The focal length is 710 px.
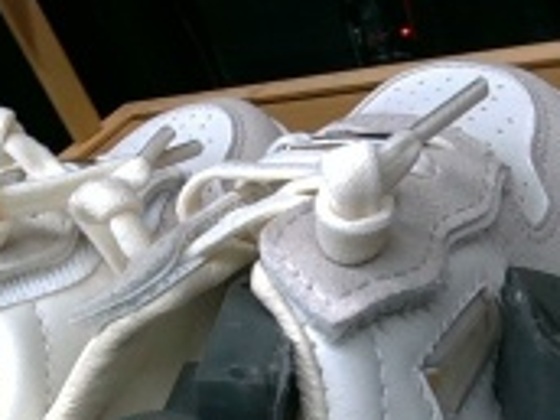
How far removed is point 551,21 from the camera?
194.6cm

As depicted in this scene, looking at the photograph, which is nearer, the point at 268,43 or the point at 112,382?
the point at 112,382

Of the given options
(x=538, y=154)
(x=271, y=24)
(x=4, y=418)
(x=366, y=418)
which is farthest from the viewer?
(x=271, y=24)

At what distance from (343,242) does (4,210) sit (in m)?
0.059

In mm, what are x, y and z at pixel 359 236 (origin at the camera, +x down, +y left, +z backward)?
(3, -9, -82)

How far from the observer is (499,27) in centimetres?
201.5

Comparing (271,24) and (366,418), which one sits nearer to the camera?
(366,418)

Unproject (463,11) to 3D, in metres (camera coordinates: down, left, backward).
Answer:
(-0.565, -0.529, -2.049)

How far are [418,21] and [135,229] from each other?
2.169m

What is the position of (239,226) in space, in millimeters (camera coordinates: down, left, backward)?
(2, 5, -97)

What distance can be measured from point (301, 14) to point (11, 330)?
162.9cm

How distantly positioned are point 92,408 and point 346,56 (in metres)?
1.689

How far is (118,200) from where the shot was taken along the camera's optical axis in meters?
0.110

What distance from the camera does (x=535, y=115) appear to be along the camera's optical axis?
133mm

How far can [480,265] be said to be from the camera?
9.5 centimetres

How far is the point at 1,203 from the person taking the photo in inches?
4.45

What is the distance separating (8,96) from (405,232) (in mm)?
1473

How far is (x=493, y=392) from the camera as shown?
9.0 cm

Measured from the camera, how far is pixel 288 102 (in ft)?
1.291

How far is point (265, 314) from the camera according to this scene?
85mm

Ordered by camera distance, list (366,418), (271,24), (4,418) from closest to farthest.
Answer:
(366,418)
(4,418)
(271,24)

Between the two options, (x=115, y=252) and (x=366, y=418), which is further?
(x=115, y=252)

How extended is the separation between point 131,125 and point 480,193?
0.371 metres
